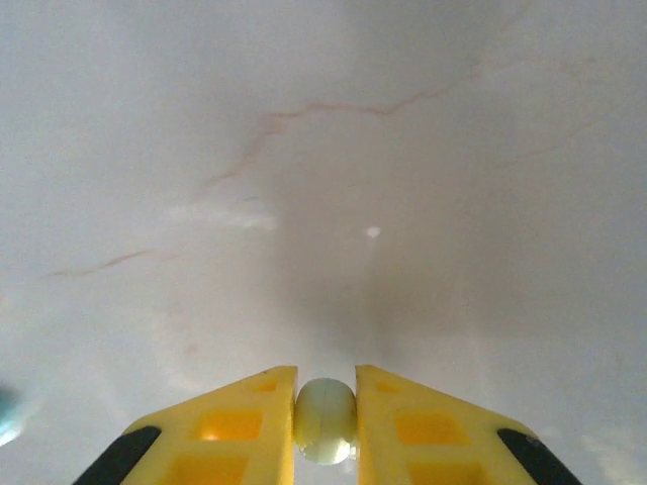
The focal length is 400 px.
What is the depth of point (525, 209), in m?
0.08
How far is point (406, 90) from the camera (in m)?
0.07
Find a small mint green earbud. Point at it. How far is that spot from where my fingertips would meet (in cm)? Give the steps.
Where the fingertips would meet: at (327, 384), depth ≈ 9.4 cm
Small mint green earbud: at (324, 425), depth ≈ 8.2 cm
Forward = object depth − fingertip depth = 8.2 − 9.4 = -1.2 cm
Right of the fingertips ≈ -0.1 cm
Down from the fingertips ≈ 0.4 cm
Total distance = √(forward² + right² + down²) = √((-1.2)² + (-0.1)² + 0.4²) = 1.3 cm
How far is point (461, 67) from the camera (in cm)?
6.5
